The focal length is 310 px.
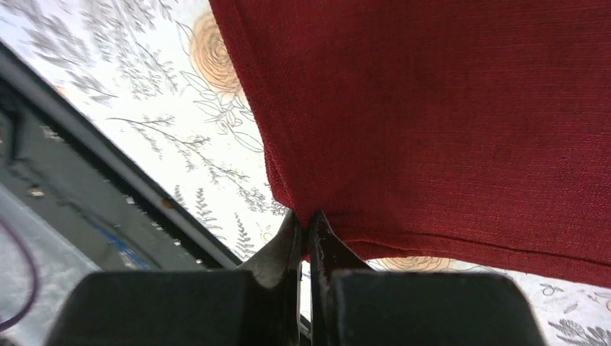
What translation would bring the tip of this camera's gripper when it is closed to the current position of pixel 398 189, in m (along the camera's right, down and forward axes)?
(0.046, -0.012, 0.008)

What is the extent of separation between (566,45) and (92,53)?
0.240 m

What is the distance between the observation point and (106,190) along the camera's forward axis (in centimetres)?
24.7

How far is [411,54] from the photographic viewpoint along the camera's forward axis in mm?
127

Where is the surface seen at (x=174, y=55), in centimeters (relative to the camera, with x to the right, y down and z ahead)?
(-7.3, -6.7, 17.0)

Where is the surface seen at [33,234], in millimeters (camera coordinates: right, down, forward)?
(-290, 61, 325)

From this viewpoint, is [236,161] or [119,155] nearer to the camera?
[236,161]

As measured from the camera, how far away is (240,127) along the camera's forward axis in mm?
177

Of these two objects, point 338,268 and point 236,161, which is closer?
point 338,268

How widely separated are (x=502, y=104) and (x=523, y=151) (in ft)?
0.077

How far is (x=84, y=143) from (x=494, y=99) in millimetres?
268

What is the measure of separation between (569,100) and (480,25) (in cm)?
4.5

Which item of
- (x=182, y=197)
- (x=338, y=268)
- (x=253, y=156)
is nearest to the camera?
(x=338, y=268)

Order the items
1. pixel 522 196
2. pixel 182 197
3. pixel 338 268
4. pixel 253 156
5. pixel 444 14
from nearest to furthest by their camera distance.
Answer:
pixel 338 268 < pixel 444 14 < pixel 522 196 < pixel 253 156 < pixel 182 197

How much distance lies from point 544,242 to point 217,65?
0.183 metres

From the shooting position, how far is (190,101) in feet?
0.591

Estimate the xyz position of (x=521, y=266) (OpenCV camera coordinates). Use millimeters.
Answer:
(106, 45, 153)

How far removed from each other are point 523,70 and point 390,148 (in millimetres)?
60

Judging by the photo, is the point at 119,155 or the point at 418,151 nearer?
the point at 418,151

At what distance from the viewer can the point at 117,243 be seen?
27.8 centimetres

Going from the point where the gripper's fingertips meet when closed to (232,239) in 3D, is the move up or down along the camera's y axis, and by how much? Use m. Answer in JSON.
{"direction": "down", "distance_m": 0.027}

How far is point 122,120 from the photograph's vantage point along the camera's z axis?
0.678ft

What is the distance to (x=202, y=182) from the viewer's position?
20.7 cm

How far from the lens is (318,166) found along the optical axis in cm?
15.1

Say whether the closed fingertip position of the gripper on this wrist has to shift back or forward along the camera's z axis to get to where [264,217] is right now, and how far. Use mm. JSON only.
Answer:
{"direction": "forward", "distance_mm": 53}

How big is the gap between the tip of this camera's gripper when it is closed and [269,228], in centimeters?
6.3

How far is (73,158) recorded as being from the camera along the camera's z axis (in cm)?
24.2
